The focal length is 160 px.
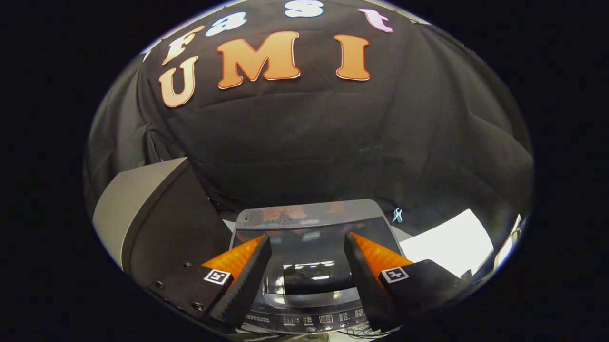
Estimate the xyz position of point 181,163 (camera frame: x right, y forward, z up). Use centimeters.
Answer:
(-21.2, 19.8, 2.7)

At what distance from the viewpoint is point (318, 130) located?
0.713m

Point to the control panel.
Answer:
(323, 319)

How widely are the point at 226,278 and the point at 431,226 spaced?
1.308 metres

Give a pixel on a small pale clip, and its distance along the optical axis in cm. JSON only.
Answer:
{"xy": [397, 214], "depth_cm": 104.6}

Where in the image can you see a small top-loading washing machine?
[309,214]

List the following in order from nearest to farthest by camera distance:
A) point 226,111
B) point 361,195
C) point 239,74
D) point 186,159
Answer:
1. point 186,159
2. point 239,74
3. point 226,111
4. point 361,195

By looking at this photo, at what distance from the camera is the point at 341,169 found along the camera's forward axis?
33.90 inches

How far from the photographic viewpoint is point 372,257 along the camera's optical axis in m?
0.097

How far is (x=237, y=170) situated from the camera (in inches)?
33.59

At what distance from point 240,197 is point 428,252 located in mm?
1087

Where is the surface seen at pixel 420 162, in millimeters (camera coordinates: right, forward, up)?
(692, 783, 108)

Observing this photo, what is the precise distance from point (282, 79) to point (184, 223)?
0.686m

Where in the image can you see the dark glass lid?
(304,253)

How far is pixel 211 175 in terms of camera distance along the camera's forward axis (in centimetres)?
88.1

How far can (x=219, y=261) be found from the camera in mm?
87

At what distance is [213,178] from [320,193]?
0.712 meters

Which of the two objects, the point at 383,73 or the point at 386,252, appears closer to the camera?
the point at 386,252

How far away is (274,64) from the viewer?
1.612ft

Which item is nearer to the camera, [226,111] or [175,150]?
[226,111]

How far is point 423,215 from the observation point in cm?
90.9
